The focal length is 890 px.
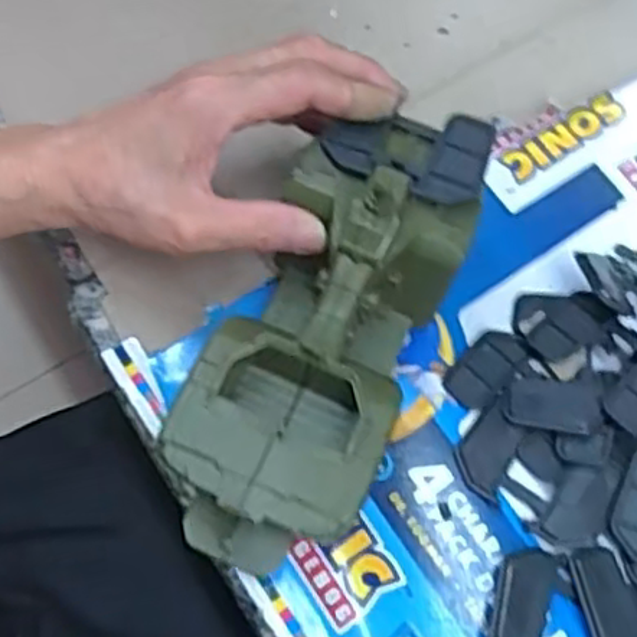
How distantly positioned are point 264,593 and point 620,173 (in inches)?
10.60

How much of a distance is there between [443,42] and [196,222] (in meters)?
0.204

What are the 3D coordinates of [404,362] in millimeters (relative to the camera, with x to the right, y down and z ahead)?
(39, 20, 410)

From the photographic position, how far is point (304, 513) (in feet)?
1.042

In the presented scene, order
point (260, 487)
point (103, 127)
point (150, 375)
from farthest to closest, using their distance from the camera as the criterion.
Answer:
1. point (150, 375)
2. point (103, 127)
3. point (260, 487)

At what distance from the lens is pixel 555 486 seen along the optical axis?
0.389 m

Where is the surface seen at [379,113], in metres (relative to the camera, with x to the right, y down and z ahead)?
(0.026, -0.087, 0.372)

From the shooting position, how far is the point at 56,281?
3.568 ft

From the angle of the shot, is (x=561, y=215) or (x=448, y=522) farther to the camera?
(x=561, y=215)

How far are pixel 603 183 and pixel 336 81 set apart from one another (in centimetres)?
16.7

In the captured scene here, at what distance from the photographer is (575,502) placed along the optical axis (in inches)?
14.99

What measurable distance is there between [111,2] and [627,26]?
0.969 ft

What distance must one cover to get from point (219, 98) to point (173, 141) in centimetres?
2.5

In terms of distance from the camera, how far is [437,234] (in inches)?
14.02

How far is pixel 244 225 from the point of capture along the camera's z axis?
358 mm

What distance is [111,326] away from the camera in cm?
41.0

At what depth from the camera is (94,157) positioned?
1.172 feet

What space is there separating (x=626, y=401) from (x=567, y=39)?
209 mm

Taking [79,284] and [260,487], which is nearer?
[260,487]

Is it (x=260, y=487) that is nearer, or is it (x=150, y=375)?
(x=260, y=487)

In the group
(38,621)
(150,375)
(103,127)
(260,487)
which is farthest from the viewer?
(38,621)

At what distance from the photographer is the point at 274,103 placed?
1.154 ft

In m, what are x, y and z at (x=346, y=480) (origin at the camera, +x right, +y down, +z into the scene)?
(0.010, 0.058, 0.325)
